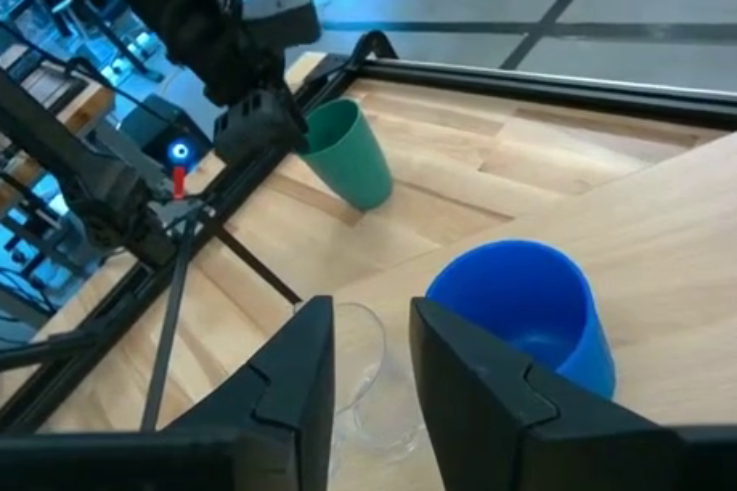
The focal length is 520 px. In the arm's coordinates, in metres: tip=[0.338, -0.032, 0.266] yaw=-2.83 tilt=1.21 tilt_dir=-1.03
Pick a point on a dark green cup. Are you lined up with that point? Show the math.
Dark green cup: pixel (346, 159)
Where the gripper would land, going straight down: below the picture
Gap right in the picture ≈ -0.116 m
Gap up in the picture ≈ 0.340 m
Picture right, in the arm's axes = (cos(yaw), sin(yaw)) = (cos(-2.83), sin(-2.83)) = (-0.952, -0.307)
Picture up, in the arm's axes = (-sin(yaw), cos(yaw)) = (0.307, -0.952)
Move = gap right × picture right + gap up × picture up = -0.116 × (-0.952, -0.307) + 0.340 × (0.307, -0.952) = (0.215, -0.288) m
Goal = tip + move = (0.338, -0.032) + (0.215, -0.288) = (0.553, -0.320) m
Length of the move = √(0.215² + (-0.288)²) = 0.359 m
Lined up (within 0.02 m)? 0.359 ≥ 0.02, so no
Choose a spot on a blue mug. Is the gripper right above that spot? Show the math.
Blue mug: pixel (514, 286)
Where the gripper would land, going straight down: below the picture
Gap right in the picture ≈ 0.003 m
Gap up in the picture ≈ 0.122 m
Picture right, in the arm's axes = (cos(yaw), sin(yaw)) = (cos(-2.83), sin(-2.83)) = (-0.952, -0.307)
Picture up, in the arm's axes = (-sin(yaw), cos(yaw)) = (0.307, -0.952)
Move = gap right × picture right + gap up × picture up = 0.003 × (-0.952, -0.307) + 0.122 × (0.307, -0.952) = (0.035, -0.117) m
Goal = tip + move = (0.338, -0.032) + (0.035, -0.117) = (0.373, -0.149) m
Length of the move = √(0.035² + (-0.117)²) = 0.122 m
Lined up (within 0.02 m)? 0.122 ≥ 0.02, so no
